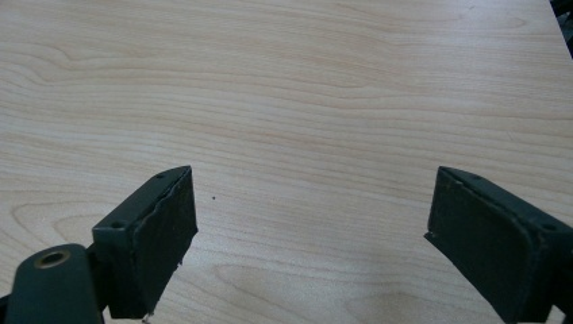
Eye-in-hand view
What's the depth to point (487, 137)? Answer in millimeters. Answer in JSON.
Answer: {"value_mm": 161}
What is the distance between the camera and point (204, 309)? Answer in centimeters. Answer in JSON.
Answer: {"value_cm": 12.1}
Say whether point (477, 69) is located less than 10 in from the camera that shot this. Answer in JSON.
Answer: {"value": true}
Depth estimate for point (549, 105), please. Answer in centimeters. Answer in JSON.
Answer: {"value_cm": 17.0}
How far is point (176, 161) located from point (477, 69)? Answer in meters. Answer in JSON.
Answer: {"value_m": 0.198}
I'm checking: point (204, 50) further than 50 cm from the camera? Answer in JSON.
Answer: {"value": false}
